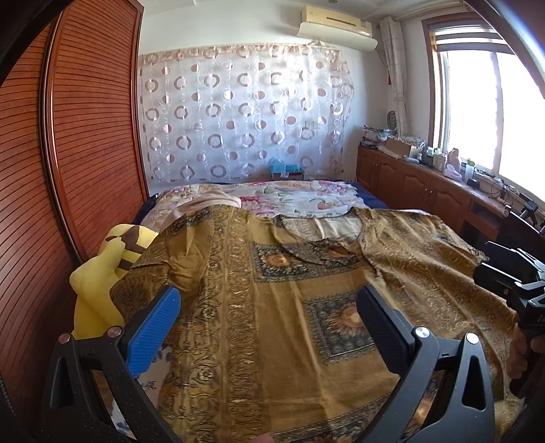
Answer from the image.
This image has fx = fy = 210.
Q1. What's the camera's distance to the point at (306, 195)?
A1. 126.2 centimetres.

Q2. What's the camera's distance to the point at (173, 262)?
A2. 26.1 centimetres.

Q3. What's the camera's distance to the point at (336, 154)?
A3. 204.8 centimetres.

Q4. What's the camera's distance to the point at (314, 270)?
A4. 30.1 centimetres.

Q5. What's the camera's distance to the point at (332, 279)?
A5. 28.4 centimetres.

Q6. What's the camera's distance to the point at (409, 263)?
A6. 28.9 centimetres.

